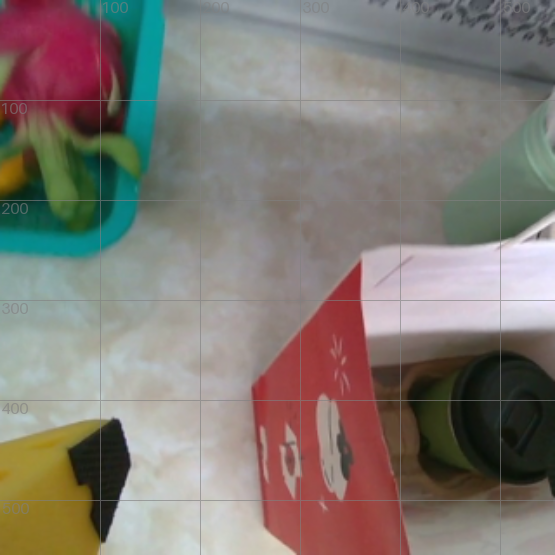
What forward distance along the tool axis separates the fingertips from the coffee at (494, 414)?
15.6 cm

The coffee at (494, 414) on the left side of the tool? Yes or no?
No

